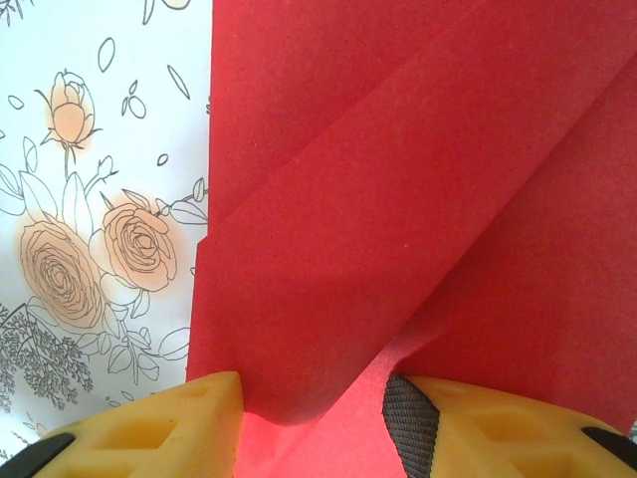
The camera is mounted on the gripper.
Tell me how far into the scene the spot at (214, 463) sits, measured from the camera.
=> 2.7in.
Tell me how far into the scene the spot at (104, 133) sits, measured from the camera.
=> 3.9in.
Tell me how far into the scene the spot at (182, 183) sits, measured from the camera.
=> 3.7in.
Tell me how far into the scene the spot at (433, 423) sits, measured from the camera.
=> 2.8in.
